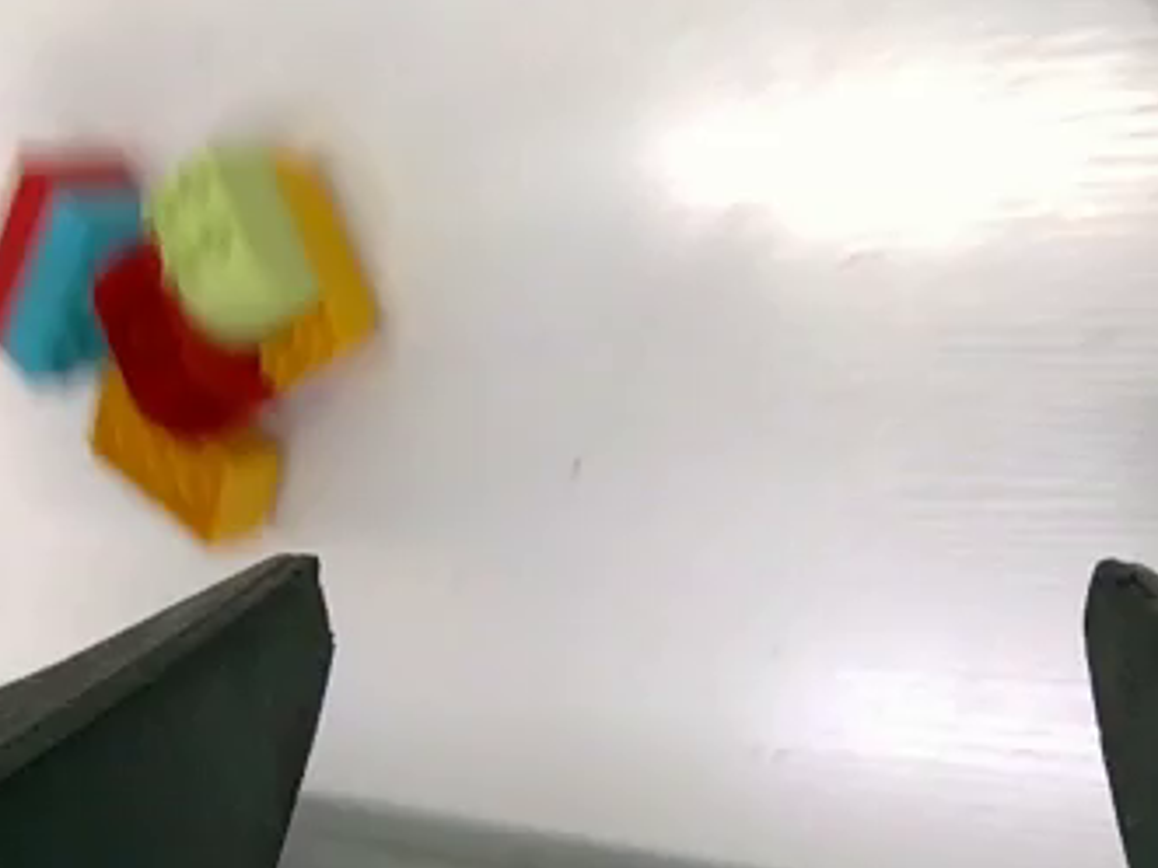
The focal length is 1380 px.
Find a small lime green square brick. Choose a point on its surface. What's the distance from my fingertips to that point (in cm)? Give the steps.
Where the fingertips would meet: at (700, 593), depth ≈ 14.9 cm
Small lime green square brick: at (222, 225), depth ≈ 36.2 cm
Ahead = object depth − fingertip depth = 36.2 − 14.9 = 21.3 cm
Right of the fingertips ≈ -13.5 cm
Down from the fingertips ≈ -7.0 cm
Straight-line distance = √(ahead² + right² + down²) = √(21.3² + (-13.5)² + (-7.0)²) = 26.2 cm
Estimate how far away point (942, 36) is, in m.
0.295
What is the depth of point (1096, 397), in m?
0.293
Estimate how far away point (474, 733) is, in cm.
40.4
